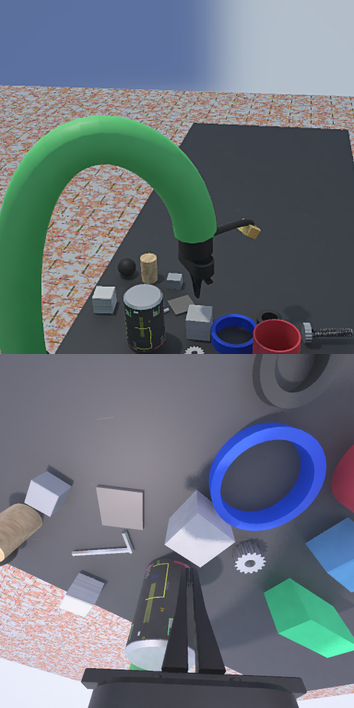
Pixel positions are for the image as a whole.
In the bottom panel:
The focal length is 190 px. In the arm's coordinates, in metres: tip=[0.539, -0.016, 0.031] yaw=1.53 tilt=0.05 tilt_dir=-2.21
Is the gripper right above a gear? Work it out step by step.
Gear: at (247, 553)
Where the gripper would land: (189, 542)
Offset right in the picture ≈ 0.067 m
Offset up in the picture ≈ -0.033 m
Picture right, in the arm's axes = (cos(yaw), sin(yaw)) = (cos(1.53), sin(1.53)) = (0.041, 0.999)
Picture up, in the arm's axes = (-sin(yaw), cos(yaw)) = (-0.999, 0.041)
Move = offset right × picture right + offset up × picture up = 0.067 × (0.041, 0.999) + (-0.033) × (-0.999, 0.041) = (0.036, 0.066) m
New position = tip + move = (0.539, -0.016) + (0.036, 0.066) = (0.575, 0.050) m
Length of the move = √(0.036² + 0.066²) = 0.075 m
Lined up (within 0.02 m)? 0.075 ≥ 0.02, so no
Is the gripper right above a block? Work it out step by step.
Block: at (198, 530)
Where the gripper would land: (189, 542)
Offset right in the picture ≈ 0.006 m
Offset up in the picture ≈ 0.014 m
Picture right, in the arm's axes = (cos(yaw), sin(yaw)) = (cos(1.53), sin(1.53)) = (0.041, 0.999)
Picture up, in the arm's axes = (-sin(yaw), cos(yaw)) = (-0.999, 0.041)
Move = offset right × picture right + offset up × picture up = 0.006 × (0.041, 0.999) + 0.014 × (-0.999, 0.041) = (-0.014, 0.007) m
New position = tip + move = (0.539, -0.016) + (-0.014, 0.007) = (0.525, -0.009) m
Length of the move = √((-0.014)² + 0.007²) = 0.016 m
Lined up (within 0.02 m)? 0.016 < 0.02, so yes
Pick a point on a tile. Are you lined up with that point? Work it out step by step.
Tile: at (120, 507)
Where the gripper would land: (189, 542)
Offset right in the picture ≈ -0.076 m
Offset up in the picture ≈ 0.009 m
Picture right, in the arm's axes = (cos(yaw), sin(yaw)) = (cos(1.53), sin(1.53)) = (0.041, 0.999)
Picture up, in the arm's axes = (-sin(yaw), cos(yaw)) = (-0.999, 0.041)
Move = offset right × picture right + offset up × picture up = -0.076 × (0.041, 0.999) + 0.009 × (-0.999, 0.041) = (-0.012, -0.076) m
New position = tip + move = (0.539, -0.016) + (-0.012, -0.076) = (0.527, -0.092) m
Length of the move = √((-0.012)² + (-0.076)²) = 0.077 m
Lined up (within 0.02 m)? 0.077 ≥ 0.02, so no
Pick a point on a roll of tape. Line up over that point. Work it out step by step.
Roll of tape: at (296, 496)
Where the gripper would land: (189, 542)
Offset right in the picture ≈ 0.098 m
Offset up in the picture ≈ 0.037 m
Picture right, in the arm's axes = (cos(yaw), sin(yaw)) = (cos(1.53), sin(1.53)) = (0.041, 0.999)
Picture up, in the arm's axes = (-sin(yaw), cos(yaw)) = (-0.999, 0.041)
Move = offset right × picture right + offset up × picture up = 0.098 × (0.041, 0.999) + 0.037 × (-0.999, 0.041) = (-0.033, 0.099) m
New position = tip + move = (0.539, -0.016) + (-0.033, 0.099) = (0.506, 0.083) m
Length of the move = √((-0.033)² + 0.099²) = 0.104 m
Lined up already (within 0.02 m)? 0.104 ≥ 0.02, so no
